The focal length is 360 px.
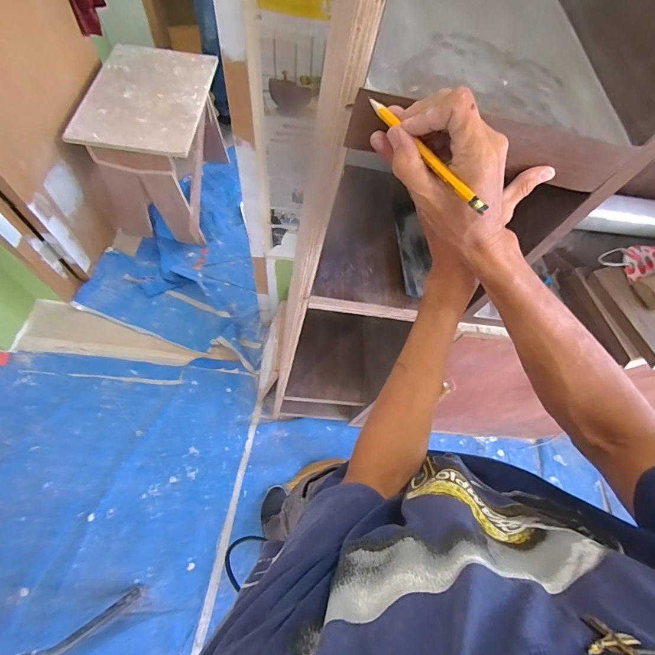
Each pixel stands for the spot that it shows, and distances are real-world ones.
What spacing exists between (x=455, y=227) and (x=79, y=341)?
1.692 metres

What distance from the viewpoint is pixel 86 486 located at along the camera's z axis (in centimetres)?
128.7

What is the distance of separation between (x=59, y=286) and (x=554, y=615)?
5.911 ft

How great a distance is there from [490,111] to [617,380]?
0.265 m

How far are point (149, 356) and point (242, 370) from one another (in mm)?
397

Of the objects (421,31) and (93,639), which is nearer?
(421,31)

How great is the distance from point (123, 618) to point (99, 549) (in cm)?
22.7

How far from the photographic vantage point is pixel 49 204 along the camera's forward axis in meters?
1.317

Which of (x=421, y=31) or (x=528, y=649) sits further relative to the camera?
(x=421, y=31)

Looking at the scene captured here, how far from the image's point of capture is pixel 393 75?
1.022 feet

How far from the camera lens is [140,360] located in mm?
1496

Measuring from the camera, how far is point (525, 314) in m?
0.322

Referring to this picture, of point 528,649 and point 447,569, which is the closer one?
point 528,649

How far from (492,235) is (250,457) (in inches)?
49.64

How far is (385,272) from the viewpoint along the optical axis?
62.4 centimetres

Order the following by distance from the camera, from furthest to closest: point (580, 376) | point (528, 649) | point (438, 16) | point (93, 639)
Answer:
point (93, 639) → point (438, 16) → point (580, 376) → point (528, 649)

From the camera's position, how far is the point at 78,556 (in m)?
1.175

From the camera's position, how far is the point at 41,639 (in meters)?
1.077

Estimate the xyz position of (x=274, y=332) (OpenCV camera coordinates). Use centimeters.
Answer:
(-18.9, 1.8, 128.0)

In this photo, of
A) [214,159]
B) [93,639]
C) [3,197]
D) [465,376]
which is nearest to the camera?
[465,376]

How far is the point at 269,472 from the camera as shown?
133.4 centimetres

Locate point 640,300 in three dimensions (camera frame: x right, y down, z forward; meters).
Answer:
(0.508, -0.045, 0.582)

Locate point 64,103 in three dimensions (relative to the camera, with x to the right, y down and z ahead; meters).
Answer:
(-1.006, -0.857, 1.374)
